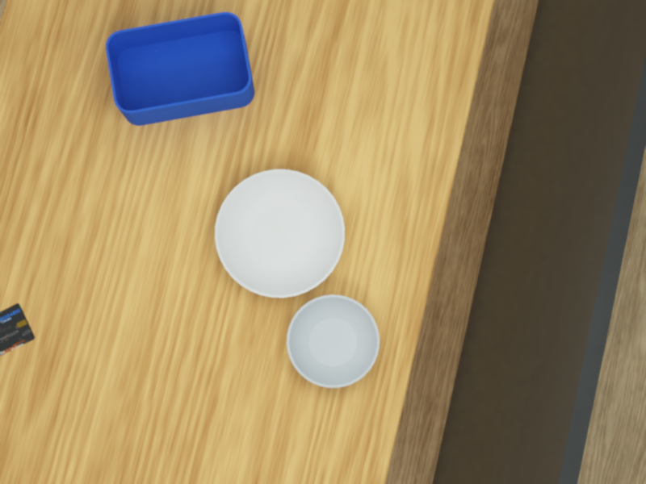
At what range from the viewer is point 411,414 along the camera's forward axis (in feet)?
7.49

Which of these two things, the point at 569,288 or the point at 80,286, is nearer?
the point at 569,288

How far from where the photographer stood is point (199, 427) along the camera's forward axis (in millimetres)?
1396

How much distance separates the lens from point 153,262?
56.15 inches

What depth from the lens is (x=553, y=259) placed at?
4.812 feet

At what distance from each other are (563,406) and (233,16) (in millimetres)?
654

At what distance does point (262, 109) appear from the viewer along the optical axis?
4.773 feet

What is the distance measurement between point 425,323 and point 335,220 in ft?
3.10

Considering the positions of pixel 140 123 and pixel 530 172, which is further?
pixel 530 172

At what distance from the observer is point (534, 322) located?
1495 millimetres

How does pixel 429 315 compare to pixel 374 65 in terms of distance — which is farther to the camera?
pixel 429 315

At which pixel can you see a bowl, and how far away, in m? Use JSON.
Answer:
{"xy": [333, 341], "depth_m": 1.406}

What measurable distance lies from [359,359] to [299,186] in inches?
9.58

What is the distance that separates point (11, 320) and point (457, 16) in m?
0.73

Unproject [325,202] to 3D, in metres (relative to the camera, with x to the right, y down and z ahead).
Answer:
(0.003, -0.052, 1.415)

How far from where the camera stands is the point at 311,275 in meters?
1.41

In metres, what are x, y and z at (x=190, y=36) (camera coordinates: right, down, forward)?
(-0.183, -0.283, 1.464)

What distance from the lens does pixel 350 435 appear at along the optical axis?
4.572 feet
